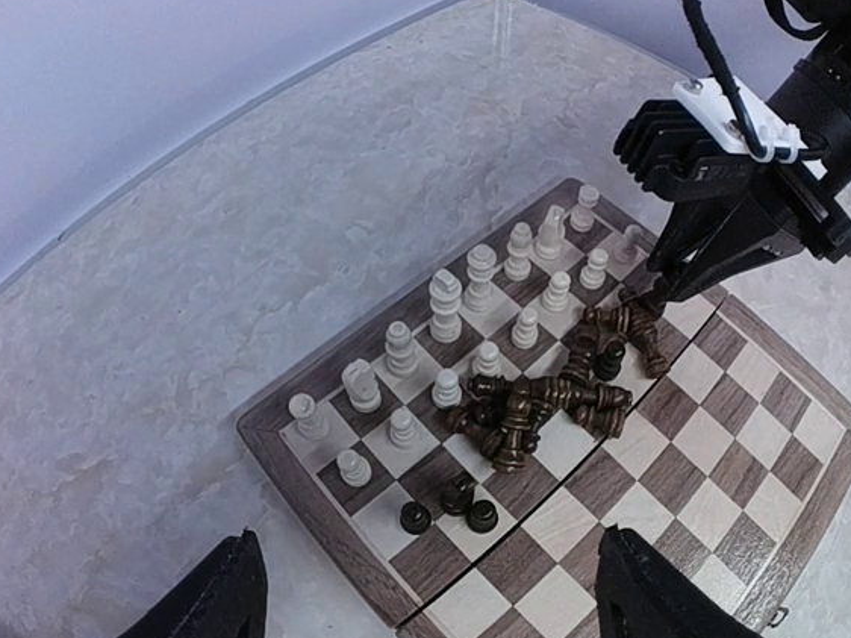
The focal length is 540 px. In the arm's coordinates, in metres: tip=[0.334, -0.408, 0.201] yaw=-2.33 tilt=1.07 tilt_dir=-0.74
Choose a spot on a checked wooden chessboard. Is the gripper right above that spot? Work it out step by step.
Checked wooden chessboard: pixel (735, 459)
Spot straight below the gripper: (441, 600)
Error right in the image ≈ 0.167 m
Error up in the image ≈ 0.058 m
Image right, in the arm's axes = (cos(yaw), sin(yaw)) = (cos(-2.33), sin(-2.33)) = (-0.688, -0.725)
Image up, in the arm's axes = (-sin(yaw), cos(yaw)) = (0.725, -0.688)
Move = error right × image right + error up × image up = 0.167 × (-0.688, -0.725) + 0.058 × (0.725, -0.688) = (-0.073, -0.161) m
New position = tip + move = (0.334, -0.408) + (-0.073, -0.161) = (0.261, -0.569) m
Distance to move = √((-0.073)² + (-0.161)²) = 0.177 m
Lined up (within 0.02 m)? 0.177 ≥ 0.02, so no
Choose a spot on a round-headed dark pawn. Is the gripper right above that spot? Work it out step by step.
Round-headed dark pawn: pixel (607, 365)
Spot straight below the gripper: (441, 600)
Error right in the image ≈ 0.094 m
Error up in the image ≈ 0.117 m
Image right, in the arm's axes = (cos(yaw), sin(yaw)) = (cos(-2.33), sin(-2.33)) = (-0.688, -0.725)
Image up, in the arm's axes = (-sin(yaw), cos(yaw)) = (0.725, -0.688)
Move = error right × image right + error up × image up = 0.094 × (-0.688, -0.725) + 0.117 × (0.725, -0.688) = (0.020, -0.149) m
New position = tip + move = (0.334, -0.408) + (0.020, -0.149) = (0.354, -0.557) m
Distance to move = √(0.020² + (-0.149)²) = 0.150 m
Lined up (within 0.02 m)? 0.150 ≥ 0.02, so no
